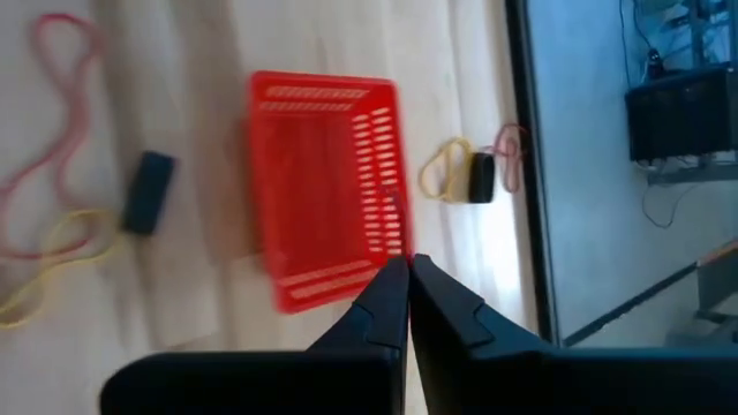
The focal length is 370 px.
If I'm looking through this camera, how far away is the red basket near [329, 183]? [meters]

Estimated at 0.312 m.

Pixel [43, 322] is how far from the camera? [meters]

0.213 m from the camera.

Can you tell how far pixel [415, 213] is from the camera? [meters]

Maybe 0.365 m.

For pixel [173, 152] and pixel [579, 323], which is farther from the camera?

The farther one is pixel [579, 323].

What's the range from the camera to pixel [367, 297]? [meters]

About 0.075 m from the camera.

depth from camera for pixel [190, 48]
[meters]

Roughly 0.258 m.

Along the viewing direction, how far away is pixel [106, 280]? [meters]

Roughly 0.230 m.

